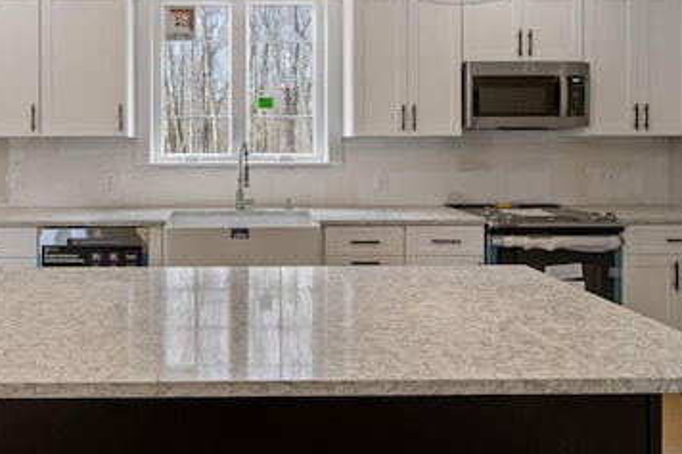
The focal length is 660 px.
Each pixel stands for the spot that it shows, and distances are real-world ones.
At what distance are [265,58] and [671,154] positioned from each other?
2.69 m

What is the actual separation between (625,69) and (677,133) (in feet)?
1.62

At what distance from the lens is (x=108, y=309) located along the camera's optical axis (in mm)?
1643

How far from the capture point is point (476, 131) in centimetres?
444

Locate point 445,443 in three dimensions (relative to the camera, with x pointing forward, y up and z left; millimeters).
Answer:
(1444, -431, -200)

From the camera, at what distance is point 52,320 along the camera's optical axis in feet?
4.99

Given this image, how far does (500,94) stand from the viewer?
407 centimetres

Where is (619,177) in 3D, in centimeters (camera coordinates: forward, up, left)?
(462, 34, -176)

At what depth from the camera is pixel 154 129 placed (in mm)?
4116

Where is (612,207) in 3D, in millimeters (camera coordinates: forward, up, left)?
(4496, 140, -1664)

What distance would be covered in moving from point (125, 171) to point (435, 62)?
2.03 metres

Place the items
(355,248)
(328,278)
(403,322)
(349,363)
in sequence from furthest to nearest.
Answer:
(355,248), (328,278), (403,322), (349,363)

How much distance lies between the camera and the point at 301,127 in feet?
14.2

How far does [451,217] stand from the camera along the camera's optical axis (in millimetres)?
3845

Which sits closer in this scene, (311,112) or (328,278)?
(328,278)

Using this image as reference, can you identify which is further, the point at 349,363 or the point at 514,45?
the point at 514,45

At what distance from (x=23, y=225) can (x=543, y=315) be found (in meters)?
2.74

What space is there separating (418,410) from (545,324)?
42cm

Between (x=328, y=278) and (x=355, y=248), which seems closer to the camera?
(x=328, y=278)

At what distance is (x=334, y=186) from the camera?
4.34 meters

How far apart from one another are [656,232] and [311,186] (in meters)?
1.95

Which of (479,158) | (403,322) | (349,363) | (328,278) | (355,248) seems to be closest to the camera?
(349,363)

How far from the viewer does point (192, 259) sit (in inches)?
139
